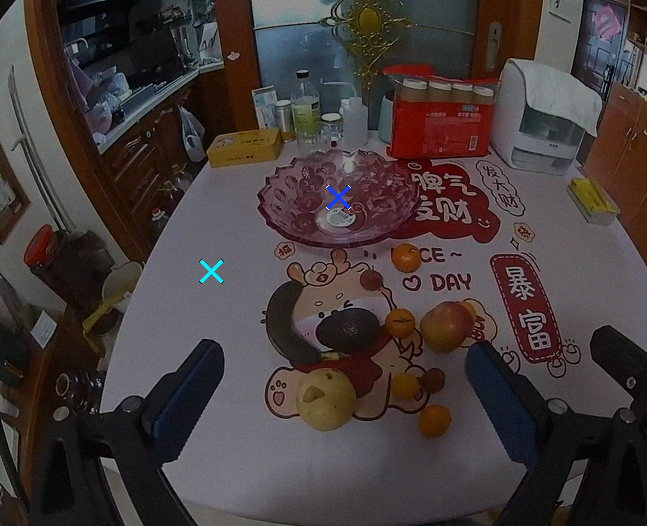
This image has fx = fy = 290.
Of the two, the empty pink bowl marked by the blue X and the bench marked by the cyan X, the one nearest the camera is the bench.
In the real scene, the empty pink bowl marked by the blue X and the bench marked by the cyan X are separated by 28.3cm, point to point.
